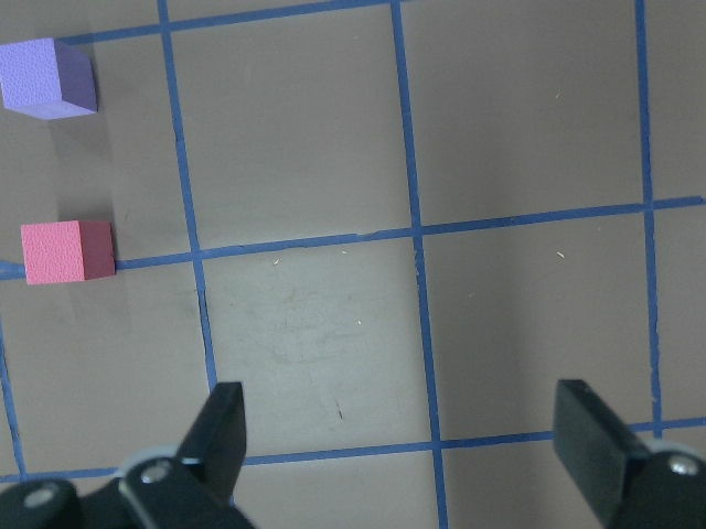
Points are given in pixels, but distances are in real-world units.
distance between point (x=299, y=460) and point (x=388, y=323): 18.6 cm
point (x=638, y=422) / point (x=153, y=24) distance: 66.4 cm
point (x=319, y=434) to point (x=88, y=335) straight line: 27.9 cm
depth reading for point (x=88, y=335): 57.3 cm
camera range to point (x=388, y=323): 55.6 cm
